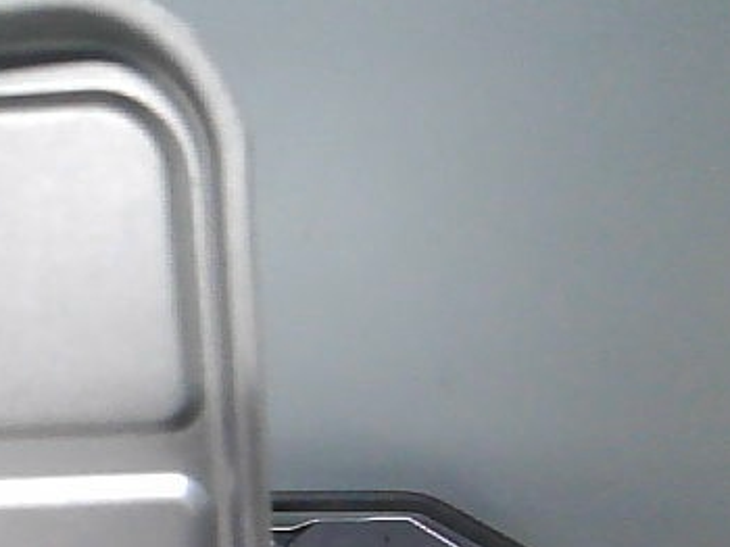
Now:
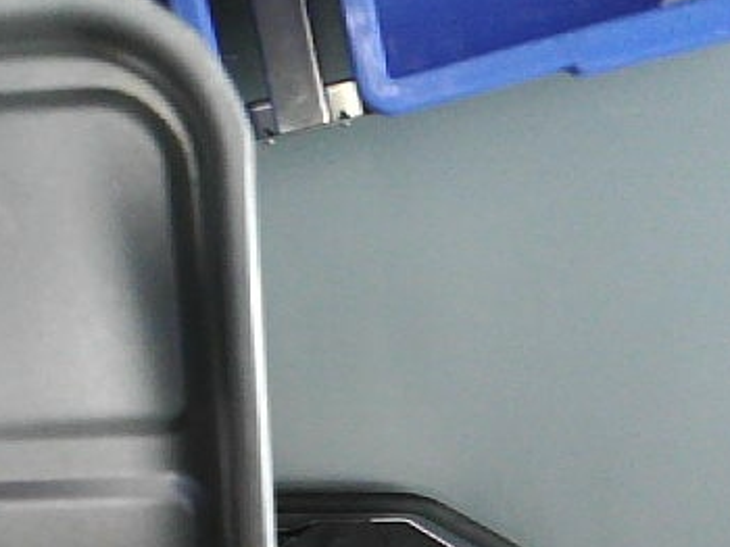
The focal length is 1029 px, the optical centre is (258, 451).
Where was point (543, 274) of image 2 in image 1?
[551, 274]
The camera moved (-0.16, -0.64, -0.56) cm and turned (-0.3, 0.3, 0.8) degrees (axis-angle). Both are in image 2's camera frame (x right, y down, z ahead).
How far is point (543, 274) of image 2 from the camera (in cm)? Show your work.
In image 1: (551, 274)
Lens distortion: small
Corrected for the turn = (551, 274) rotated by (0.3, -0.3, -0.8) degrees = (543, 265)
Parallax in y = 265 - 274 = -9 px, too small to triangulate
Estimated depth ~ 90.4 cm
